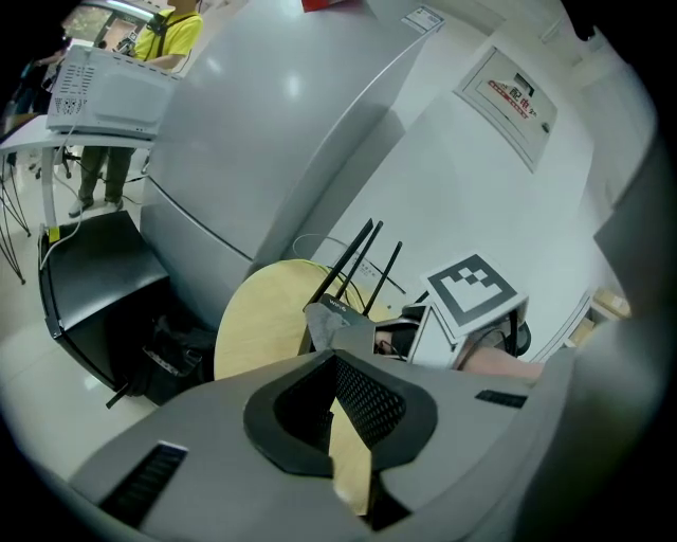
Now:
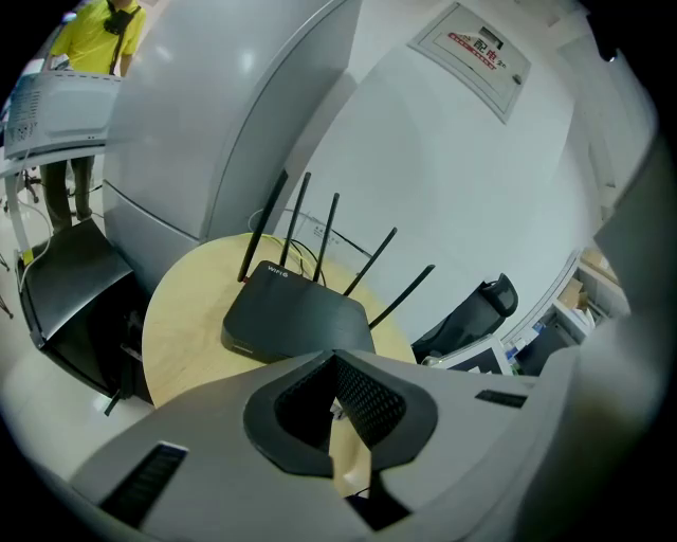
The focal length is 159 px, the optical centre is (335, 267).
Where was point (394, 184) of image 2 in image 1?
[431, 228]
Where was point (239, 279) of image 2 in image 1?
[304, 310]
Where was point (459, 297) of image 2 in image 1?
hidden
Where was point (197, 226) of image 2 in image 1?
[252, 245]
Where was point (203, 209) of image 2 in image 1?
[264, 231]
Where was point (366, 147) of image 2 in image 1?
[411, 191]
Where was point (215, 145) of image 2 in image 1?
[289, 173]
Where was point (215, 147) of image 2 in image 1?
[289, 175]
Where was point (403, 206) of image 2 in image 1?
[437, 249]
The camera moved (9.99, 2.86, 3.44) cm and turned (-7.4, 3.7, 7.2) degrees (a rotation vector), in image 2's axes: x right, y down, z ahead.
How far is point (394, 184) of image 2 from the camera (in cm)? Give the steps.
In image 1: (431, 228)
Lens distortion: too large to triangulate
Depth ≈ 50.5 cm
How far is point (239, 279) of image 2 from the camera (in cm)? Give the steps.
In image 1: (304, 310)
Lens distortion: too large to triangulate
Depth ≈ 25.2 cm
